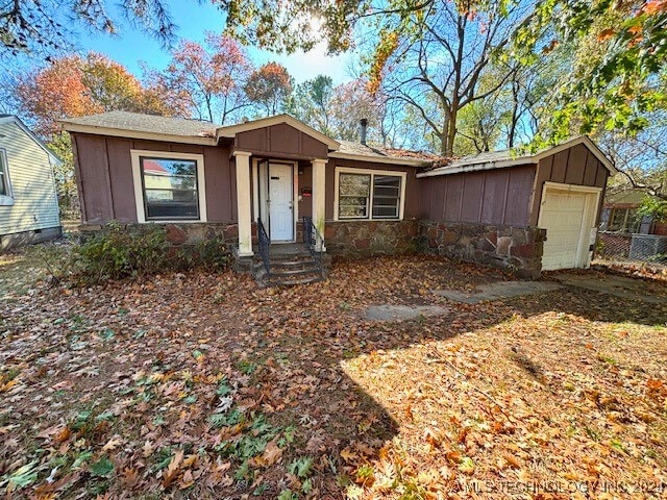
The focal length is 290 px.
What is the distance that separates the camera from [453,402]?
8.17 ft

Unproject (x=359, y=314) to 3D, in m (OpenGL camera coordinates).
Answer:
(0.41, -1.02, -4.56)

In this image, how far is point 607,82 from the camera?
363cm

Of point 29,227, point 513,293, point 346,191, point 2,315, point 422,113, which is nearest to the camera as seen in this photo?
point 2,315

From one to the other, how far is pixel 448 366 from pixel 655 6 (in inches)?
177

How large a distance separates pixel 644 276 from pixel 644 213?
134 inches

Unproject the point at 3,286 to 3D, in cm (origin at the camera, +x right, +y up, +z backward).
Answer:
(-658, -74, -569)

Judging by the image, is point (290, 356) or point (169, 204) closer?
point (290, 356)

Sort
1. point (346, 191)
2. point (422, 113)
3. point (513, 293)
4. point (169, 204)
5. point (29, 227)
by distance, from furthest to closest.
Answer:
1. point (422, 113)
2. point (29, 227)
3. point (346, 191)
4. point (169, 204)
5. point (513, 293)

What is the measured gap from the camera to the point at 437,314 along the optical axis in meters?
4.57

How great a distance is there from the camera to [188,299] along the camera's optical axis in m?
5.03

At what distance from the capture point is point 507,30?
36.0 feet

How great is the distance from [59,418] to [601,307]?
24.6 ft

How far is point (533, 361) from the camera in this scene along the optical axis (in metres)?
3.16

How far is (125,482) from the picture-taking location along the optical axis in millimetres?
1802

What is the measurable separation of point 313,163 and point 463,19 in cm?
1189

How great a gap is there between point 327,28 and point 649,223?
62.7 feet

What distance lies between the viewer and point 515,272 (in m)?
6.97

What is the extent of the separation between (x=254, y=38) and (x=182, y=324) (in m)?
5.99

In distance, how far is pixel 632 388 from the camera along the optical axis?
2699 millimetres

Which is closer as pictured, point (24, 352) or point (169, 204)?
point (24, 352)

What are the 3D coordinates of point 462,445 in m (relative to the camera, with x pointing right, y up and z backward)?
(0.92, -1.40, -2.04)

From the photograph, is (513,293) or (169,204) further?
(169,204)
